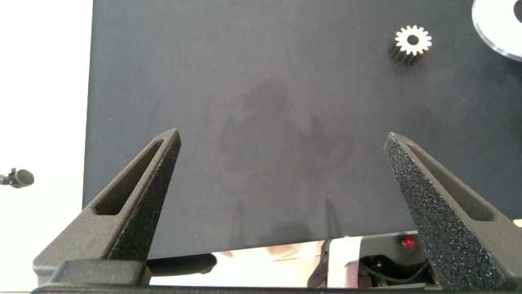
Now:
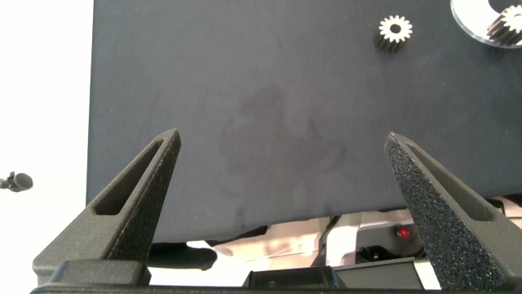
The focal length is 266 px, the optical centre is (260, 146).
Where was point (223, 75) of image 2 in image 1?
[228, 85]
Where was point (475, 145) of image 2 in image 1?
[495, 168]
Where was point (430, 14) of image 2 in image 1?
[449, 24]
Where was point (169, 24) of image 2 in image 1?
[171, 28]
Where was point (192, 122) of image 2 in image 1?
[194, 135]
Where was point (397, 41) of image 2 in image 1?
[414, 53]
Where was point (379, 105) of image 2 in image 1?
[393, 122]
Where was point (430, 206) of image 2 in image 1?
on the gripper
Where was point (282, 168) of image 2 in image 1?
[288, 187]
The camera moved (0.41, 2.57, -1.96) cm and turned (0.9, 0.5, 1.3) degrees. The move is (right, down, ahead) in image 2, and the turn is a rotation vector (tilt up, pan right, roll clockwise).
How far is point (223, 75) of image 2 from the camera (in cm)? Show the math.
Match in image 1: (228, 85)
Lens distortion: small
With the camera's turn undone = (228, 85) rotated by (-0.9, -0.5, -1.3) degrees = (224, 90)
Disparity in y = 90 − 75 = 15 px
Pixels from centre = 90 − 146 = -56 px
Depth = (focal length × move down − pixels from centre × move ahead) / disparity = (266 × 2.57 − (-56) × (-1.96)) / 15 = (683.62 − 109.76) / 15 = 573.86 / 15 = 38.3 cm
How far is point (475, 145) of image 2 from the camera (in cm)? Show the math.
Match in image 1: (495, 168)
Lens distortion: small
With the camera's turn undone = (495, 168) rotated by (-0.9, -0.5, -1.3) degrees = (492, 167)
Disparity in y = 167 − 145 = 22 px
Pixels from centre = 167 − 146 = 21 px
Depth = (focal length × move down − pixels from centre × move ahead) / disparity = (266 × 2.57 − 21 × (-1.96)) / 22 = (683.62 − (-41.16)) / 22 = 724.78 / 22 = 32.9 cm
